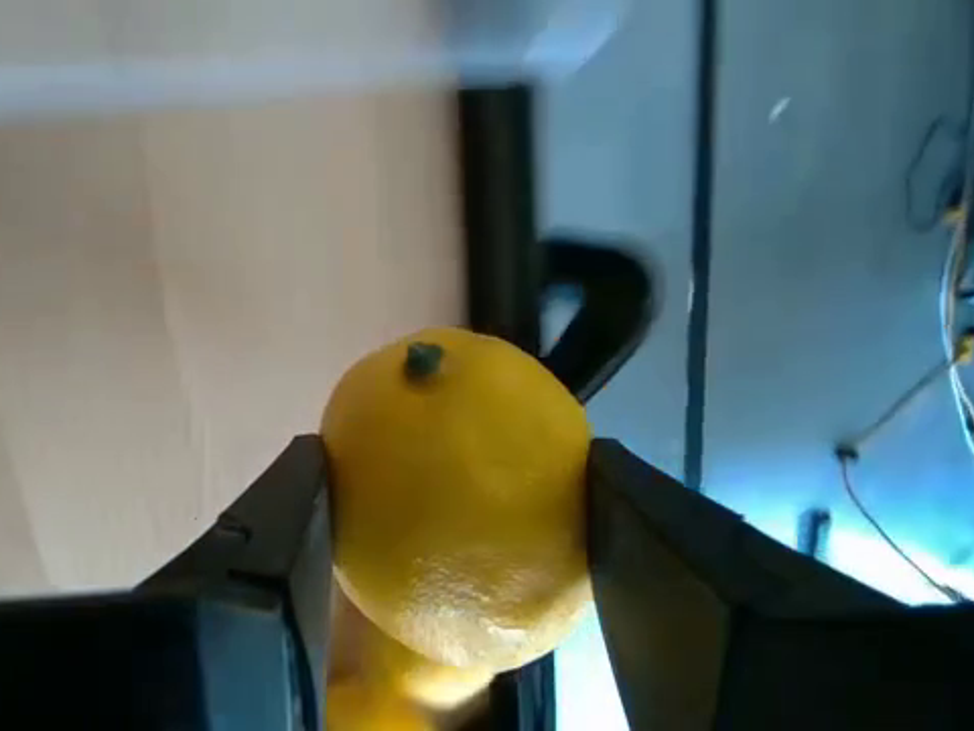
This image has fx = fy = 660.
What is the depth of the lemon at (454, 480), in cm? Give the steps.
Physical size: about 5.1 cm
Opposite edges: (452, 664), (456, 329)
Size in the image = sqrt((456 - 452)^2 + (664 - 329)^2) = 335 px
Depth = focal length * physical size / size in the image = 660 * 5.1 / 335 = 10.0 cm
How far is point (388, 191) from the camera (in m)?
0.206
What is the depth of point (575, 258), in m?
0.230
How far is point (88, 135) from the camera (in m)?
0.163
